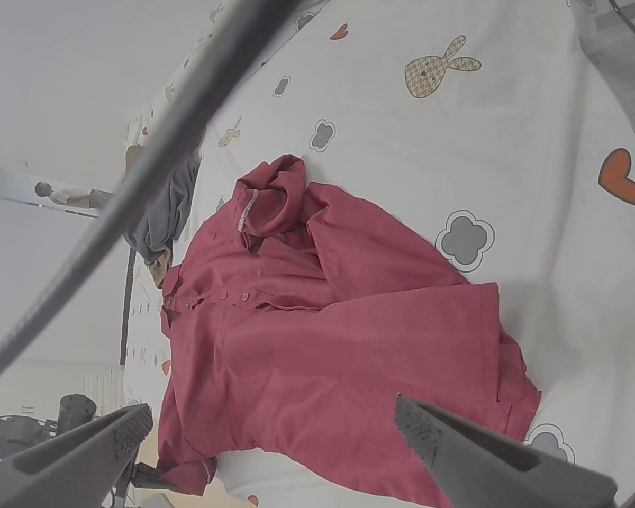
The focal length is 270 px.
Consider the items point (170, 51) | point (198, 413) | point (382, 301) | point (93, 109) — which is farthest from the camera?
point (93, 109)

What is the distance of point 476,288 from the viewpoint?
0.469 ft

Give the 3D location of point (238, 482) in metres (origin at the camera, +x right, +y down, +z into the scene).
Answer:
(-0.112, 0.356, 0.332)

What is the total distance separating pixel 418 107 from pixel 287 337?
262 mm

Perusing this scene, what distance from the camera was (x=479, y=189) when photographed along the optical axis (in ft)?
0.688

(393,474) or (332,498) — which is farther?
(332,498)

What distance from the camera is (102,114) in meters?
1.151

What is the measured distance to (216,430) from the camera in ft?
1.127

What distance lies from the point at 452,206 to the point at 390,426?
0.188m

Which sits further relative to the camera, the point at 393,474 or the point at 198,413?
the point at 198,413

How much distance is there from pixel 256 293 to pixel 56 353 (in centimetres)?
318.8

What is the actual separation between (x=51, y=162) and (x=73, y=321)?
5.819ft

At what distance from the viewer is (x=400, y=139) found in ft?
0.887

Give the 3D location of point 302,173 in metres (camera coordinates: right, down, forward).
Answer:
(-0.017, -0.103, 0.347)

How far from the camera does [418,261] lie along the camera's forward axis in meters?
0.223

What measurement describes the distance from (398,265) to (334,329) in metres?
0.077

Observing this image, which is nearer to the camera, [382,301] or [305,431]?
[382,301]

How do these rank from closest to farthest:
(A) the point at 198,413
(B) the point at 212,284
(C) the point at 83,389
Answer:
1. (A) the point at 198,413
2. (B) the point at 212,284
3. (C) the point at 83,389

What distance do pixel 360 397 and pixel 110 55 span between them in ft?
4.924

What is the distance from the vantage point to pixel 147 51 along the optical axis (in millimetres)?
879

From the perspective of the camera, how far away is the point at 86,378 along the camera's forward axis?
187.1cm

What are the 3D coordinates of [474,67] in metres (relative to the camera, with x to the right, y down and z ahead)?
(0.154, -0.177, 0.220)

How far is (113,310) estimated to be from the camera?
2.547m
